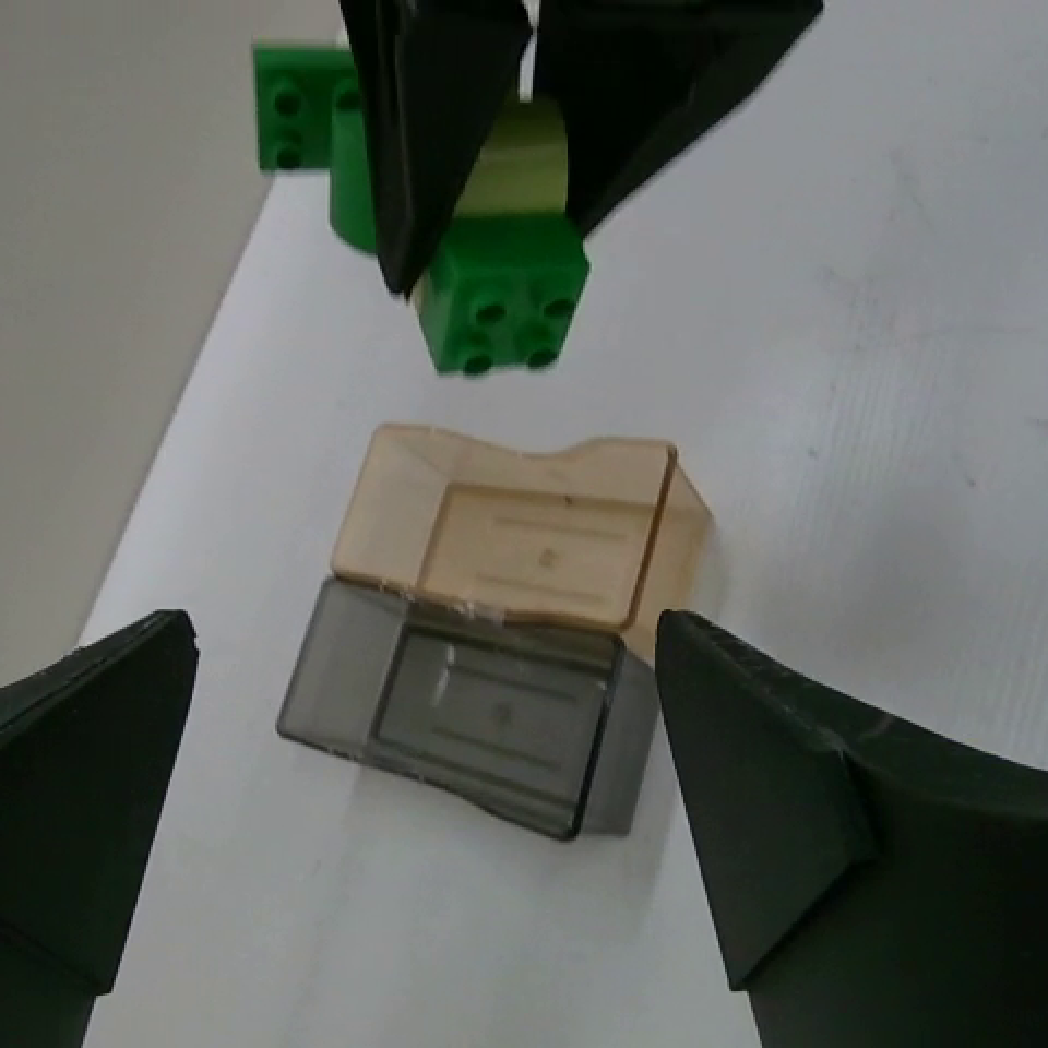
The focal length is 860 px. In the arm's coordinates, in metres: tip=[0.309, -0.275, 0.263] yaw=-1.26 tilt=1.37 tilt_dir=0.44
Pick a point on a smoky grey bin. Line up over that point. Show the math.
Smoky grey bin: pixel (520, 719)
Spot straight below the gripper: (768, 803)
Gap right in the picture ≈ -0.107 m
Gap up in the picture ≈ 0.047 m
Picture right, in the arm's axes = (cos(yaw), sin(yaw)) = (cos(-1.26), sin(-1.26)) = (0.306, -0.952)
Picture up, in the arm's axes = (-sin(yaw), cos(yaw)) = (0.952, 0.306)
Move = gap right · picture right + gap up · picture up = -0.107 · (0.306, -0.952) + 0.047 · (0.952, 0.306) = (0.012, 0.116) m
New position = tip + move = (0.309, -0.275) + (0.012, 0.116) = (0.321, -0.159) m
Distance to move = √(0.012² + 0.116²) = 0.117 m
Lined up already (within 0.02 m)? 0.117 ≥ 0.02, so no
